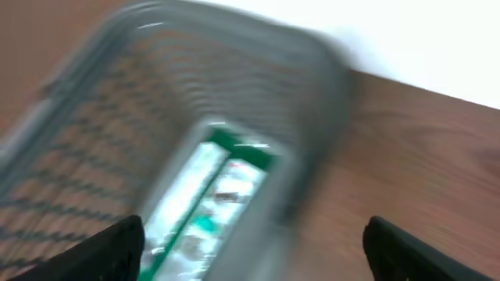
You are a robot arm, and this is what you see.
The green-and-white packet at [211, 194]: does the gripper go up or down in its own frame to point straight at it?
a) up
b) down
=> b
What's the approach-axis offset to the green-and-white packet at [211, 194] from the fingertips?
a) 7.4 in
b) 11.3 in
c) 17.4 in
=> b
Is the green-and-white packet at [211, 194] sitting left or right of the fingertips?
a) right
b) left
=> b
